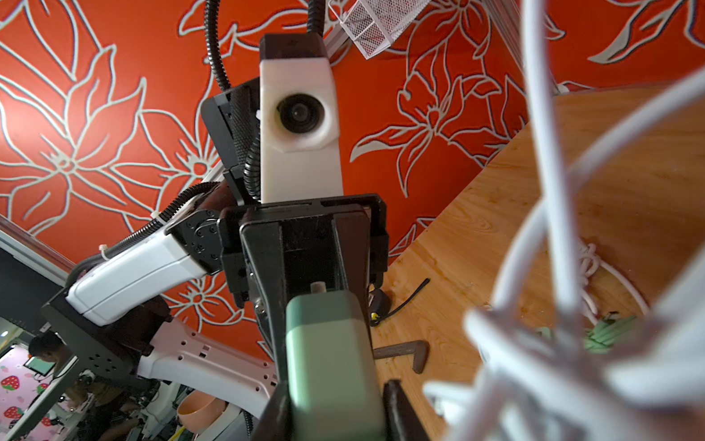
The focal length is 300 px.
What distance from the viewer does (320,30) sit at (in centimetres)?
15.5

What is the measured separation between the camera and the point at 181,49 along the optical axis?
0.557m

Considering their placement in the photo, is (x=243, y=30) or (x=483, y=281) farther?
(x=243, y=30)

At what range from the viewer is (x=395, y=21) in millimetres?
573

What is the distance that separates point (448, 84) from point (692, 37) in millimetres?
373

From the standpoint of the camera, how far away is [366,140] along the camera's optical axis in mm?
702

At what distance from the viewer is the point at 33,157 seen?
1.809 feet

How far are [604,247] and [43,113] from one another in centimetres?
94.6

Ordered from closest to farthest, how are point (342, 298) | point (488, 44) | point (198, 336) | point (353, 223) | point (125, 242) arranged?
point (342, 298)
point (353, 223)
point (125, 242)
point (198, 336)
point (488, 44)

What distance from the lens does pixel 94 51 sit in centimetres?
52.7

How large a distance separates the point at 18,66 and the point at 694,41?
1108 millimetres

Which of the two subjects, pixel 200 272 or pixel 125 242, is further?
pixel 125 242

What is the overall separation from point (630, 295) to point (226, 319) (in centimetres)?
74.6

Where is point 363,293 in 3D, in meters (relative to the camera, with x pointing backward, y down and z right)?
(-0.137, 0.031, 0.005)

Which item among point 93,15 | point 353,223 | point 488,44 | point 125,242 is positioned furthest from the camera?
point 488,44

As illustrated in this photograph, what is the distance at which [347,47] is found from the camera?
644mm

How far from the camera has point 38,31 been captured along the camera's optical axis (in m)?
0.501

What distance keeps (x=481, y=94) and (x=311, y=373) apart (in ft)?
2.606

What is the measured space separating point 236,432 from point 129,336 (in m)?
0.529

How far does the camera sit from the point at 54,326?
1.031 feet

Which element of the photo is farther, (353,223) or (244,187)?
(244,187)

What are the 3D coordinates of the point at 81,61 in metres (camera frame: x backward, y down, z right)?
(-0.527, -0.272, -0.496)

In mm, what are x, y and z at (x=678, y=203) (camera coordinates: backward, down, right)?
(-390, -19, 398)
